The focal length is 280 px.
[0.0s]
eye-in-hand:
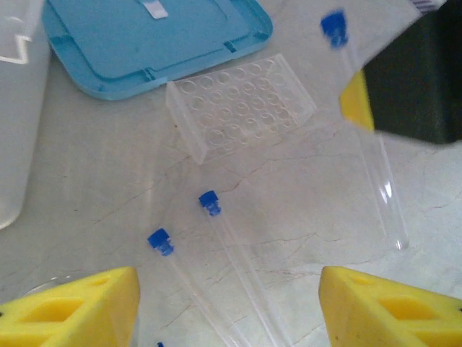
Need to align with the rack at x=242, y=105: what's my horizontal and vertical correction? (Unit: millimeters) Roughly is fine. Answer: right: 14 millimetres; up: 12 millimetres
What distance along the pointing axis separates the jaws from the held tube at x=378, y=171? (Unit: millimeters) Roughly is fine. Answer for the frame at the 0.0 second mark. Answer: 224 millimetres
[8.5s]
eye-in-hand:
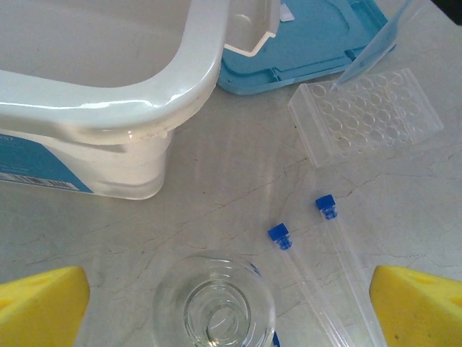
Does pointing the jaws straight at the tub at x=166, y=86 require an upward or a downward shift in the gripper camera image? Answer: up
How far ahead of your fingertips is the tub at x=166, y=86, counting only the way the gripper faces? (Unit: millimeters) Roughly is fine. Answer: 14 millimetres
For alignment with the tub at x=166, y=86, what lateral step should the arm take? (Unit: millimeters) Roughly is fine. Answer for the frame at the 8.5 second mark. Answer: left: 18 millimetres
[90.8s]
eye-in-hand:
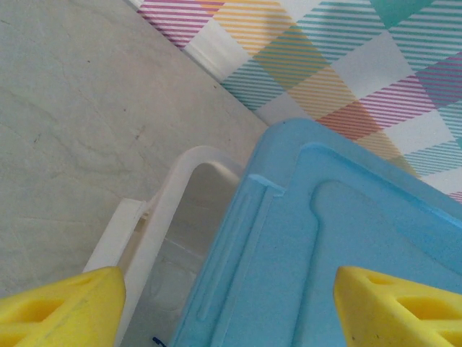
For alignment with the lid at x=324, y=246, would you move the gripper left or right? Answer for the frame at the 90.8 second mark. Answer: right
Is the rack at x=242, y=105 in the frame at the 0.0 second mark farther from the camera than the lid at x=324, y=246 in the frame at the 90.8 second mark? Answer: yep
